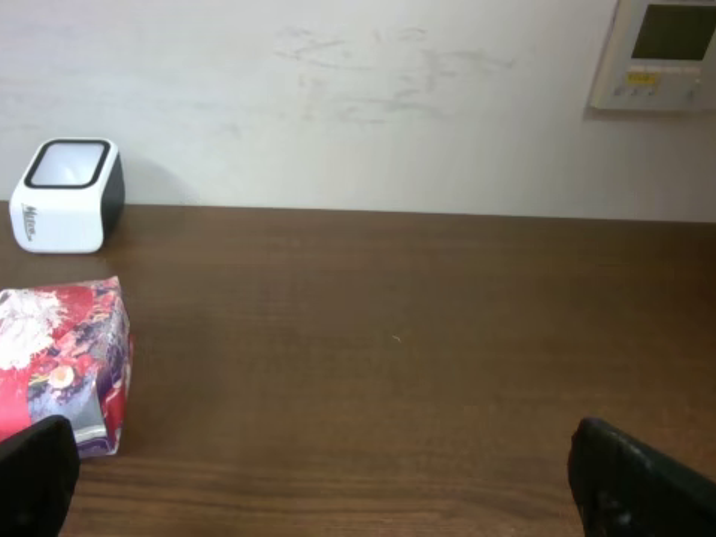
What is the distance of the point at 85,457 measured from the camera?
272mm

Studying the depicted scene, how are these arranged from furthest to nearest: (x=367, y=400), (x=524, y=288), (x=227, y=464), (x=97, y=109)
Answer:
(x=97, y=109)
(x=524, y=288)
(x=367, y=400)
(x=227, y=464)

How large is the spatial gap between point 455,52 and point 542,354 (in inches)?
13.91

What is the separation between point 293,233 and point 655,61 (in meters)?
0.462

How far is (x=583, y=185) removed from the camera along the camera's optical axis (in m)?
0.658

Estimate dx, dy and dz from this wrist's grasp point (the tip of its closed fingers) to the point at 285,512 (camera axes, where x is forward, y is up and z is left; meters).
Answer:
(0.164, -0.098, 0.031)

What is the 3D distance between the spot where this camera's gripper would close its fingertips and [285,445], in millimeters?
220

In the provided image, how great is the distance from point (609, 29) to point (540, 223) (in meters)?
0.232

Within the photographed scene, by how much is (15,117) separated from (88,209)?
20.1 cm

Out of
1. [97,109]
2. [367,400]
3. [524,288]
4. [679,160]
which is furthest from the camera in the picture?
[679,160]

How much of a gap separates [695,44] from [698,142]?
125mm

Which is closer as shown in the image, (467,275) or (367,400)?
(367,400)

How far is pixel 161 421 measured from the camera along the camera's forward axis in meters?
0.303

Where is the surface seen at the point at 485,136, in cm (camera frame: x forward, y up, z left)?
(61.1, 16.3, -15.6)

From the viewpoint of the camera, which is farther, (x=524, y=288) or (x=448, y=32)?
(x=448, y=32)

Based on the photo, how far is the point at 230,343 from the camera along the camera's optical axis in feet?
1.242

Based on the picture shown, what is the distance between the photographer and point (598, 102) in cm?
60.0

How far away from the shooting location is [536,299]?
48.2 cm

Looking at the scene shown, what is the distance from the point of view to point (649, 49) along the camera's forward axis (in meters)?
0.575

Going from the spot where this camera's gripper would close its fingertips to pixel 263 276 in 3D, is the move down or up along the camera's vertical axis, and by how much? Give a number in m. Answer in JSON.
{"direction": "up", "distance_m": 0.026}

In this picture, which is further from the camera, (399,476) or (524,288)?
(524,288)

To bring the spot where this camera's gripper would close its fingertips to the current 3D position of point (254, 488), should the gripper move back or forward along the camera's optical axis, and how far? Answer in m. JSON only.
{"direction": "forward", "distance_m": 0.175}

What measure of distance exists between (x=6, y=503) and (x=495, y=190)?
63.8cm

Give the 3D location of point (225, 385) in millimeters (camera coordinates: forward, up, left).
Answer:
(338, -83, 94)

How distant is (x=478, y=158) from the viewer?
62.5cm

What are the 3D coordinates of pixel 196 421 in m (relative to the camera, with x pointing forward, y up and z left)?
(0.307, -0.099, 0.105)

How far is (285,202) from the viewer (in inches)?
24.65
